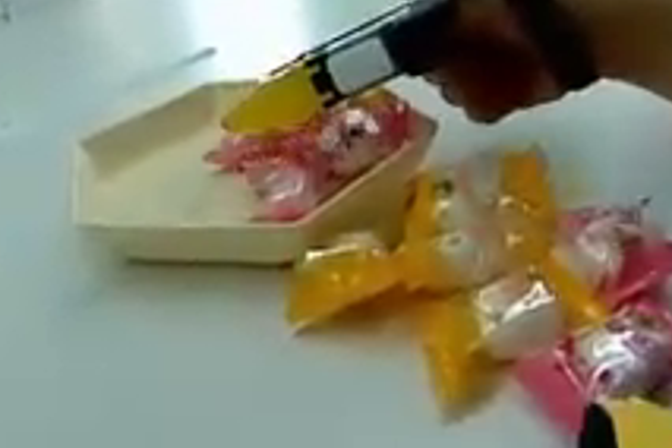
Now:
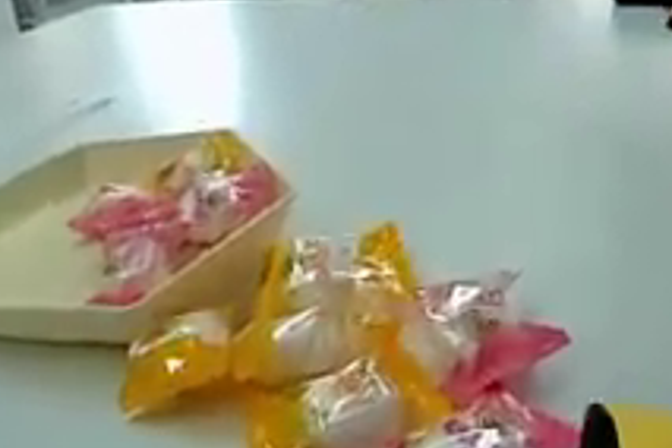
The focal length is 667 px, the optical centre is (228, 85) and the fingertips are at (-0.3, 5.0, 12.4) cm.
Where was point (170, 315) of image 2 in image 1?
[332, 233]
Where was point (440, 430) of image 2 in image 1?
[602, 328]
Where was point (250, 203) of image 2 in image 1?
[392, 136]
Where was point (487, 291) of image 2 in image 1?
[624, 213]
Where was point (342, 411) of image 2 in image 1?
[512, 314]
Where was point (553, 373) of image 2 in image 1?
out of view
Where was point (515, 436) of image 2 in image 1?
[664, 336]
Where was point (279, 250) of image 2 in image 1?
[423, 178]
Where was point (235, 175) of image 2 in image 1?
[373, 111]
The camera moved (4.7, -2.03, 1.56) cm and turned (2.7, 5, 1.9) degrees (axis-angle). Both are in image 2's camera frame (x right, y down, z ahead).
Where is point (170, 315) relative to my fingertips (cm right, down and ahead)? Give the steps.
In image 1: (332, 233)
Lens distortion: small
Without the rotation = (332, 233) rotated by (-2.7, -5, -1.9) degrees = (279, 262)
Shift in x = 279 - 170 = 109 px
Pixels from centre = 279 - 228 = 51 px
Depth = (focal length * move right - pixels from centre * move ahead) / shift = (667 * 4.7 - 51 * 1.56) / 109 = (3134.9 - 79.56) / 109 = 3055.34 / 109 = 28.0 cm
Right of the camera ≈ -2.6 cm
Down from the camera ≈ 10.1 cm
From the fingertips = (right, down, depth) - fingertips = (-2.6, 10.1, 28.0) - (-0.3, 5.0, 12.4) = (-2.3, 5.1, 15.6) cm
Between the fingers? no
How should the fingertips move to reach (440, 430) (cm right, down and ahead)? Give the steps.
In image 1: (602, 328)
Lens distortion: too large to triangulate
Depth ≈ 17.9 cm
Right of the camera ≈ 6.5 cm
Down from the camera ≈ 10.7 cm
From the fingertips = (right, down, depth) - fingertips = (6.5, 10.7, 17.9) - (-0.3, 5.0, 12.4) = (6.8, 5.7, 5.5) cm
Between the fingers? no
